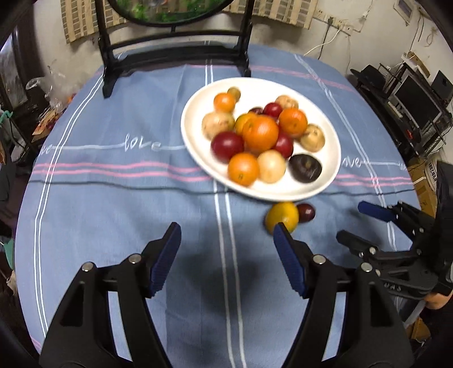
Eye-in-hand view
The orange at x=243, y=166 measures 3.6 cm across.
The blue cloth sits 20.9 cm from the camera.
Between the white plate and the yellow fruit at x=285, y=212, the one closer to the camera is the yellow fruit.
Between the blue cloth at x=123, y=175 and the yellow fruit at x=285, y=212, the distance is 21.2 cm.
